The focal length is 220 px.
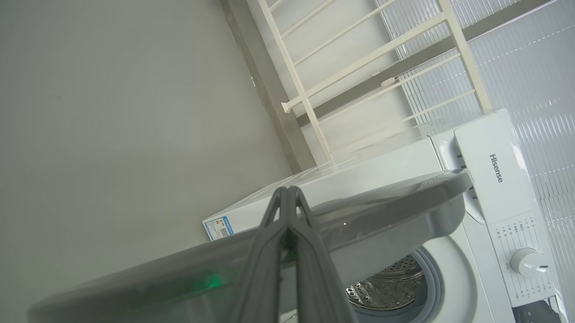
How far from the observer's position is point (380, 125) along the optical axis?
0.458 metres
